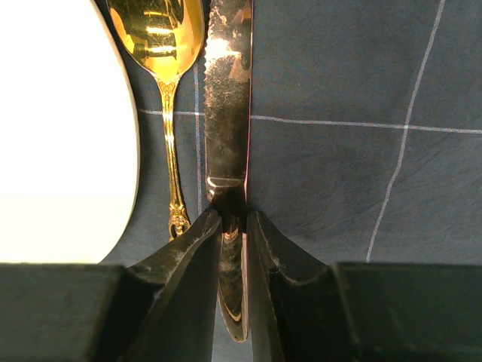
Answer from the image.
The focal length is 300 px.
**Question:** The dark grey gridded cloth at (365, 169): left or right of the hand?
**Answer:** The answer is right.

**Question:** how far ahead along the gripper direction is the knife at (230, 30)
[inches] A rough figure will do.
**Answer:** 1 in from the fingertips.

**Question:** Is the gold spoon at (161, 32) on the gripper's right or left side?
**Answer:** For the gold spoon at (161, 32), it's left.

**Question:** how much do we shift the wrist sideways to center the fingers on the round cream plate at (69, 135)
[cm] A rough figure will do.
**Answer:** From here, 7 cm to the left.

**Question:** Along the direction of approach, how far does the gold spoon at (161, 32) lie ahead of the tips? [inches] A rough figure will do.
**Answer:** Roughly 1 in.

